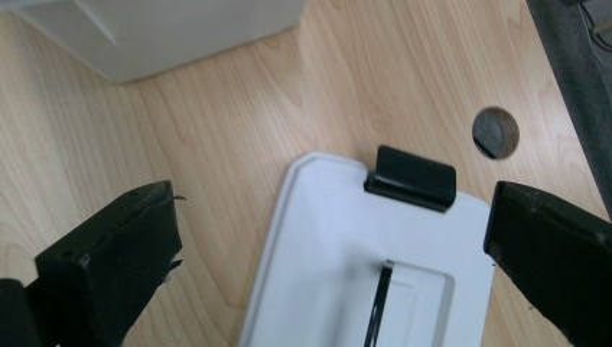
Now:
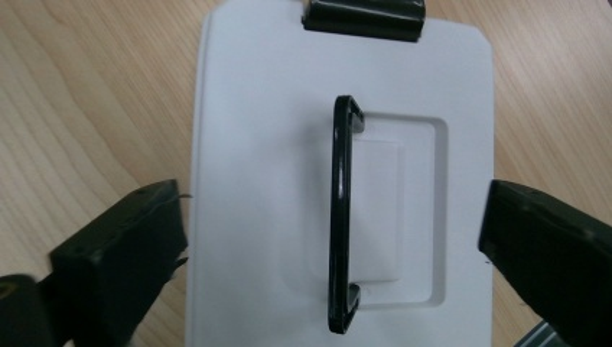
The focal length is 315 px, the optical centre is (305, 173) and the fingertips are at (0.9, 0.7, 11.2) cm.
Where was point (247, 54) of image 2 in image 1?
[319, 204]
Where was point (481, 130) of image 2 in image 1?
[480, 289]
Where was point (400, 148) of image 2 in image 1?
[416, 292]
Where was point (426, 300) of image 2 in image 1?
out of view
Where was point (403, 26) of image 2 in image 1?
[438, 201]
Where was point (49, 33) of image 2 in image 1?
[173, 149]
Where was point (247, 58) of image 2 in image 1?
[318, 207]
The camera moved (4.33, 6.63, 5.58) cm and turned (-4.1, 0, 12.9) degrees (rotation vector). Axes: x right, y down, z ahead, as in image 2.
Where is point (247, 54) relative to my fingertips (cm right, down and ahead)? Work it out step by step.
Same point in image 1: (319, 204)
Lens distortion: small
Corrected for the turn = (319, 204) rotated by (4.1, 0, -12.9) degrees = (323, 178)
Shift in y = 178 - 54 = 124 px
Pixels from centre = 178 - 173 = 5 px
Depth = (focal length · move down - pixels from centre · move ahead) / shift = (315 · 6.63 - 5 · 5.58) / 124 = (2088.45 - 27.9) / 124 = 2060.55 / 124 = 16.6 cm
Right of the camera = (x - centre x) · depth / focal length = (247 - 305) · 16.6 / 315 = -3.1 cm
Down from the camera = (y - centre y) · depth / focal length = (54 - 173) · 16.6 / 315 = -6.3 cm
Offset = (right, down, depth) - fingertips = (-3.1, -6.3, 16.6) - (0.9, 0.7, 11.2) = (-4.0, -7.0, 5.4) cm
Is that point where the fingertips would close? no
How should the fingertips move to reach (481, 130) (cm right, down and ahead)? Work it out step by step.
Same point in image 1: (480, 289)
Lens distortion: small
Corrected for the turn = (480, 289) rotated by (4.1, 0, -12.9) degrees = (495, 223)
Shift in y = 223 - 130 = 93 px
Pixels from centre = 223 - 173 = 50 px
Depth = (focal length · move down - pixels from centre · move ahead) / shift = (315 · 6.63 - 50 · 5.58) / 93 = (2088.45 - 279) / 93 = 1809.45 / 93 = 19.5 cm
Right of the camera = (x - centre x) · depth / focal length = (481 - 305) · 19.5 / 315 = 10.9 cm
Down from the camera = (y - centre y) · depth / focal length = (130 - 173) · 19.5 / 315 = -2.7 cm
Offset = (right, down, depth) - fingertips = (10.9, -2.7, 19.5) - (0.9, 0.7, 11.2) = (10.0, -3.4, 8.3) cm
Is that point where the fingertips would close? no
